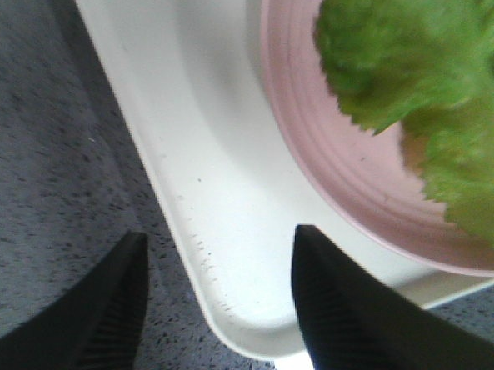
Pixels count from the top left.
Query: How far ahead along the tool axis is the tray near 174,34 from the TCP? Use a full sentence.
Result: Depth-wise, along the approach, the tray near 174,34 lies in front of the fingers by 4.6 inches.
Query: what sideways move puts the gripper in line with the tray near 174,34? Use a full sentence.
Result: Measured left/right from the fingertips, the tray near 174,34 sits 0.8 inches to the left.
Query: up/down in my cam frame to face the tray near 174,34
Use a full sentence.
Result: For the fingers to point right at the tray near 174,34, the wrist-cam view says move up.
